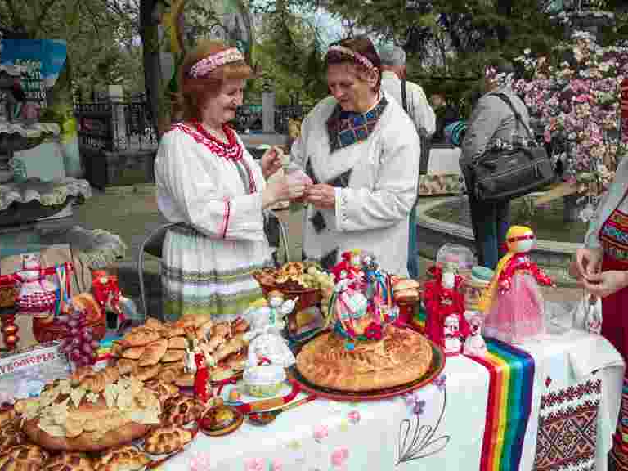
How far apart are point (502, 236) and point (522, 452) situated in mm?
3072

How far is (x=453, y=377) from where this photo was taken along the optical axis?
1788 mm

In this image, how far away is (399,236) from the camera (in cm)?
273

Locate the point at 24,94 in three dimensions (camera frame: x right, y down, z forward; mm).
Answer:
(-4704, -2304, 9534)

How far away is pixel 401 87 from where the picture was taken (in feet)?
15.4

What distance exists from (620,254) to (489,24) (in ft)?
50.8

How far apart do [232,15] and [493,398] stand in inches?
322

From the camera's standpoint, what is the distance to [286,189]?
237cm

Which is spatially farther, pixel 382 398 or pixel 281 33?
pixel 281 33

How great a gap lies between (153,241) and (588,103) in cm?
459

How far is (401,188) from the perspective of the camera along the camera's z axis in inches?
99.1

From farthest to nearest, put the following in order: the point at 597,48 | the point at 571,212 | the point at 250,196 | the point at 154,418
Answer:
the point at 571,212 > the point at 597,48 > the point at 250,196 > the point at 154,418

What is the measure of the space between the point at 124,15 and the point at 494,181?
25.3ft

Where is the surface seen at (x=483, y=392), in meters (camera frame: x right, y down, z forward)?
(0.56, 0.52, 1.82)

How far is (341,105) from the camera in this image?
2656mm

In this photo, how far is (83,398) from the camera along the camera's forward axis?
1.45 meters

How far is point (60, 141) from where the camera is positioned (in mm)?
10811

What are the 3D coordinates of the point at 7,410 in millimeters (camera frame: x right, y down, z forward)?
(-830, 475, 1592)

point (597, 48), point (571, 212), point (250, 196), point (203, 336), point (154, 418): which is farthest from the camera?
point (571, 212)

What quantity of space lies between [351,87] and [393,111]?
25cm

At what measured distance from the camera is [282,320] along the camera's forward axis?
5.83ft

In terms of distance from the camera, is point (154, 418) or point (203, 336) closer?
point (154, 418)
